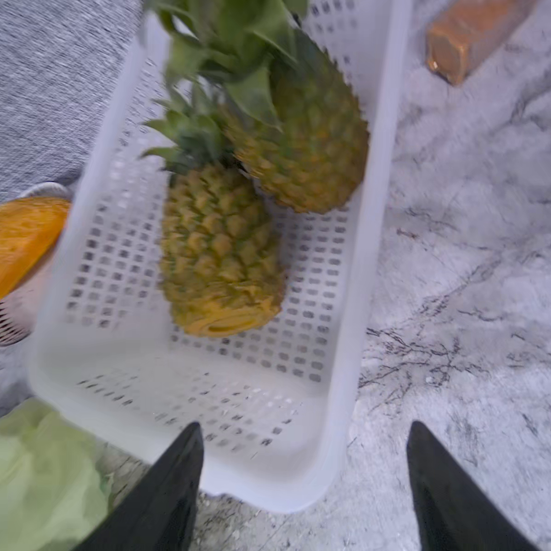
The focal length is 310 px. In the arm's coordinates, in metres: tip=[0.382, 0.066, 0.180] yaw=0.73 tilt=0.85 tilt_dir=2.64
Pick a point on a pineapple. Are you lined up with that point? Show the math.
Pineapple: pixel (220, 265)
Going straight down, the gripper lands at: (354, 418)
Error right in the picture ~ -0.092 m
Error up in the picture ~ 0.088 m
Picture right, in the arm's axes = (cos(yaw), sin(yaw)) = (cos(0.73), sin(0.73)) = (0.745, 0.667)
Picture up, in the arm's axes = (-sin(yaw), cos(yaw)) = (-0.667, 0.745)
Move = error right * picture right + error up * picture up = -0.092 * (0.745, 0.667) + 0.088 * (-0.667, 0.745) = (-0.127, 0.004) m
Goal = tip + move = (0.382, 0.066) + (-0.127, 0.004) = (0.255, 0.070) m
Length of the move = sqrt((-0.127)**2 + 0.004**2) = 0.127 m
Lined up (within 0.02 m)? 0.127 >= 0.02, so no
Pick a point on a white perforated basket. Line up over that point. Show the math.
White perforated basket: pixel (134, 379)
Going straight down, the gripper lands at: (354, 418)
Error right in the picture ~ -0.191 m
Error up in the picture ~ 0.016 m
Picture right, in the arm's axes = (cos(yaw), sin(yaw)) = (cos(0.73), sin(0.73)) = (0.745, 0.667)
Picture up, in the arm's axes = (-sin(yaw), cos(yaw)) = (-0.667, 0.745)
Move = error right * picture right + error up * picture up = -0.191 * (0.745, 0.667) + 0.016 * (-0.667, 0.745) = (-0.153, -0.115) m
Goal = tip + move = (0.382, 0.066) + (-0.153, -0.115) = (0.229, -0.049) m
Length of the move = sqrt((-0.153)**2 + (-0.115)**2) = 0.191 m
Lined up already (within 0.02 m)? 0.191 >= 0.02, so no
